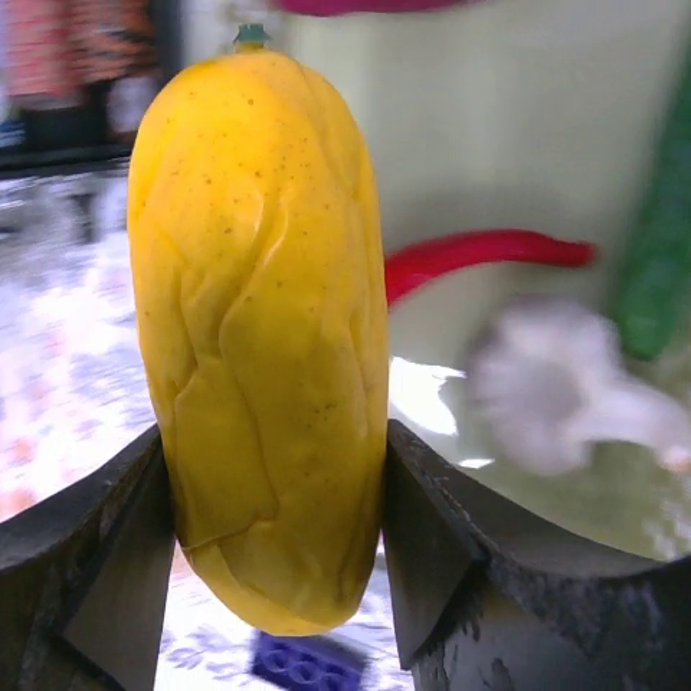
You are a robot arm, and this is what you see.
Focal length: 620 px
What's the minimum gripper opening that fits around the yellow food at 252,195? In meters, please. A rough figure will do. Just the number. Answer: 0.04
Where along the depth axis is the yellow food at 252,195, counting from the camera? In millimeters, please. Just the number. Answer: 96
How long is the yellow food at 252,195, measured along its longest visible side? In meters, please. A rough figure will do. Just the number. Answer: 0.11
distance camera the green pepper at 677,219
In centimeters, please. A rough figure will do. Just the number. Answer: 24
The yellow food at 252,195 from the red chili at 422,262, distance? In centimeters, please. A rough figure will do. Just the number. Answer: 19
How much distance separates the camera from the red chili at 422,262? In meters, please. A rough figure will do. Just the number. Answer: 0.28
